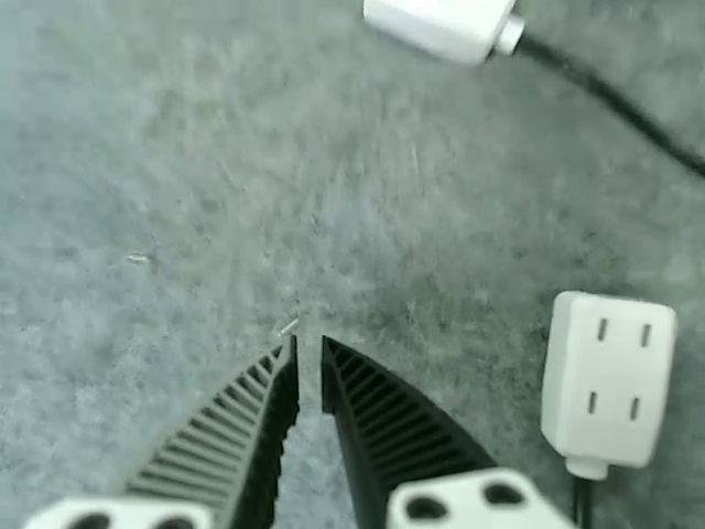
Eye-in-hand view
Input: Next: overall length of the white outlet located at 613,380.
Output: About 5.1 centimeters.
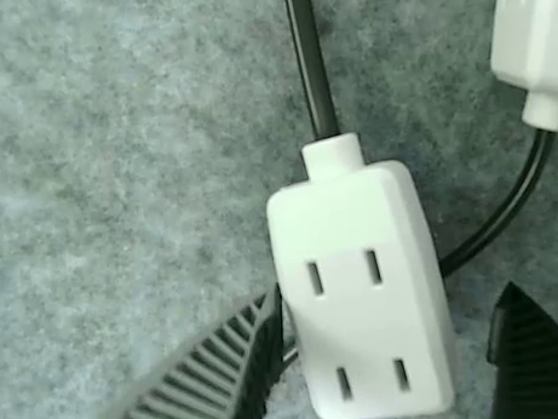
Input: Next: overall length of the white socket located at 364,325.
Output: About 5.0 centimeters.
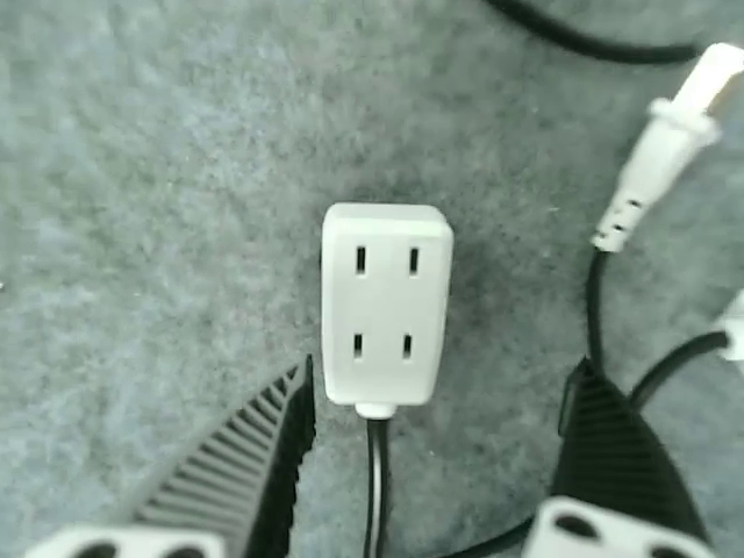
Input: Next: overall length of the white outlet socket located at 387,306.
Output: About 4.8 centimeters.
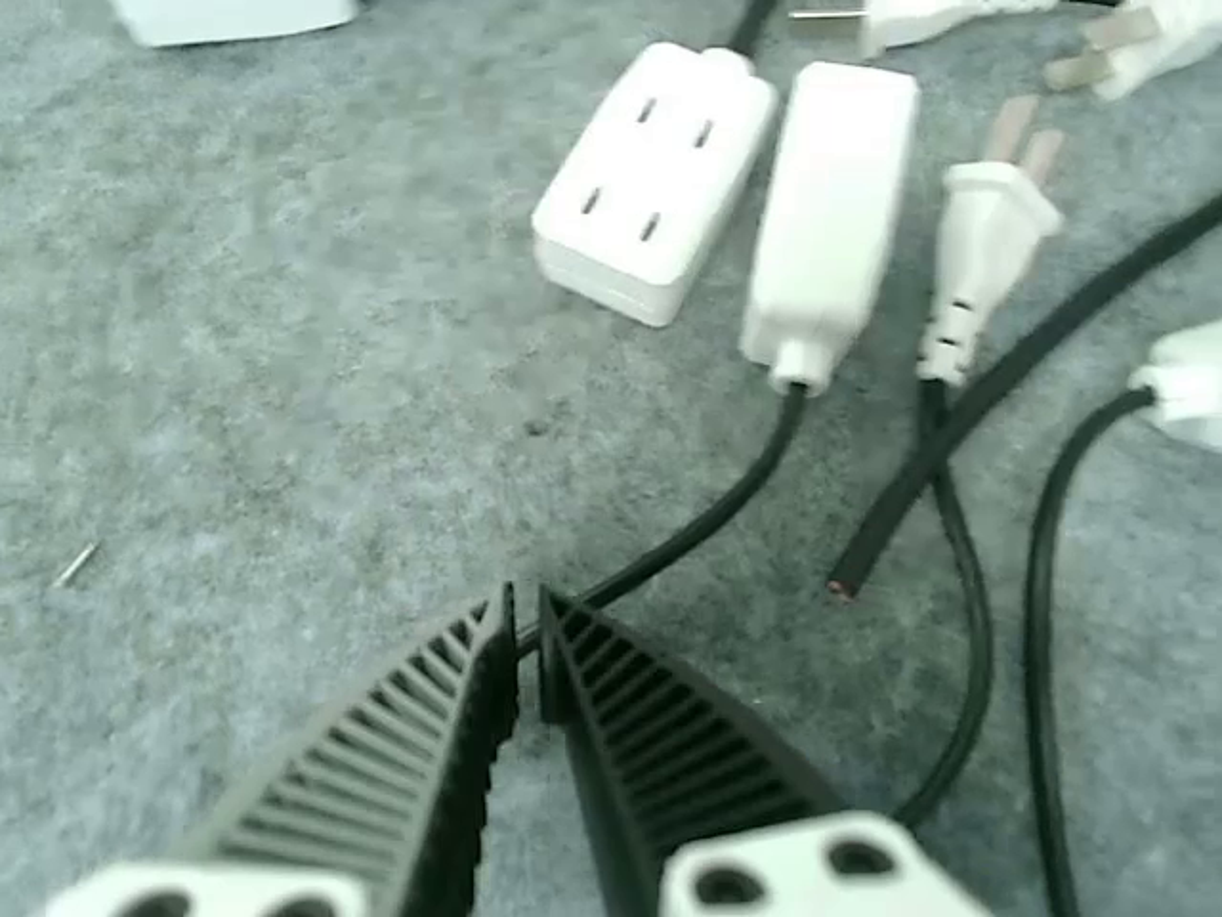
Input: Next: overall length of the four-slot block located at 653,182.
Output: About 4.9 centimeters.
